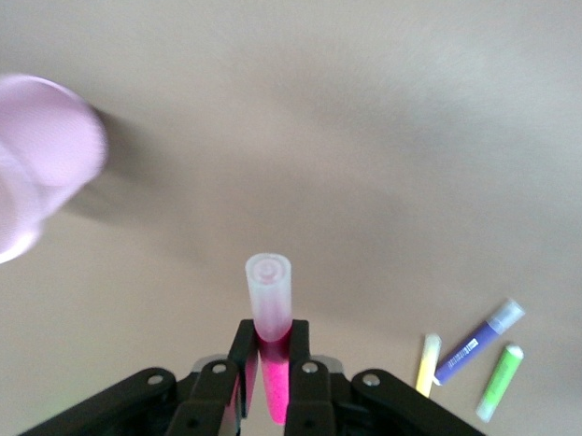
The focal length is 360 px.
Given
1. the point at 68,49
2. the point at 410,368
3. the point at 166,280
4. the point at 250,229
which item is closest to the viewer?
the point at 68,49

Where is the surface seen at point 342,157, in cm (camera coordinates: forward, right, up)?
(27.9, 4.0, 4.7)

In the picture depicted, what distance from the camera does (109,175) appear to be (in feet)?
0.91

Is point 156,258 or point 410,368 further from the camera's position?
point 410,368

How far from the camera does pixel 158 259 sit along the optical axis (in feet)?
1.05

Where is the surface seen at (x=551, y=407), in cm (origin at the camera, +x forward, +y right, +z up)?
(47.0, 34.5, -25.1)

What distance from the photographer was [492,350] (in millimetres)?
405

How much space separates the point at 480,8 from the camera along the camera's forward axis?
231 mm

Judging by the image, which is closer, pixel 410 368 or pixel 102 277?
pixel 102 277

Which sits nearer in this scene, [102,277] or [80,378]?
[102,277]

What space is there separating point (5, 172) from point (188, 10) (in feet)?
0.46

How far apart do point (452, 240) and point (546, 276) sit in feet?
0.38

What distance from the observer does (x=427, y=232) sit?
1.046 ft

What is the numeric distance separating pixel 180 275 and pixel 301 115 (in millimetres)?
180

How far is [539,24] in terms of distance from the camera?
0.780 feet

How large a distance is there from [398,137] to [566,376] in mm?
399

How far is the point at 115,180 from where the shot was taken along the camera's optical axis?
0.917 feet

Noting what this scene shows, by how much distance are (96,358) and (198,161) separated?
255 millimetres

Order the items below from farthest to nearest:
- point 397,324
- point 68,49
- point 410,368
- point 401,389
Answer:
point 410,368, point 397,324, point 68,49, point 401,389

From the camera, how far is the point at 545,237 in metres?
0.33

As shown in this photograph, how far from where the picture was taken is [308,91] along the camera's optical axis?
25.3cm

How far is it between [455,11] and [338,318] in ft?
0.91

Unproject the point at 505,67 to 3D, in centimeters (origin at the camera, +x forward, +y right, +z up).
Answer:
(25.1, 15.1, 10.6)
